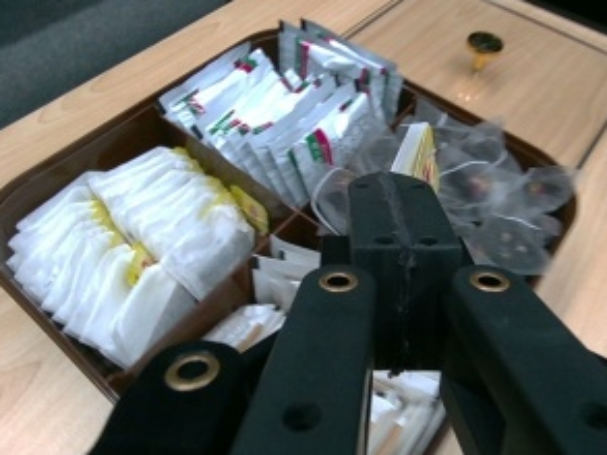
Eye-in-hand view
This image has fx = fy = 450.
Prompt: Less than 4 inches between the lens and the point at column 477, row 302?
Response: Yes.

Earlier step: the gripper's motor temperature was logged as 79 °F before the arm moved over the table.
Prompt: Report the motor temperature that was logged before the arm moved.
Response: The logged motor temperature was 79 °F.

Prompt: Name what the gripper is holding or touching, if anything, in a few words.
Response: Apparently a small white-and-yellow packet or tag

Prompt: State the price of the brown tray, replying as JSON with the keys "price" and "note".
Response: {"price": null, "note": "The price can't be told from the photo."}

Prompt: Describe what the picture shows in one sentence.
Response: A dark robot gripper is positioned over a brown compartmented tray filled with tea bags, sachets and small clear-wrapped items on a light wooden surface.

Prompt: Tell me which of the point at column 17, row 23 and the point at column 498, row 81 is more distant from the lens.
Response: Checking the point at column 17, row 23 against the point at column 498, row 81, the farther from the camera turns out to be the point at column 17, row 23.

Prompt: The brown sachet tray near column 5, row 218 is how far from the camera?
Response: In camera coordinates, the brown sachet tray near column 5, row 218 has a depth of 10.3 inches.

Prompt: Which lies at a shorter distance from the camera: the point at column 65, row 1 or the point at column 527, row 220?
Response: Between the point at column 65, row 1 and the point at column 527, row 220, the one more in the foreground is the point at column 527, row 220.

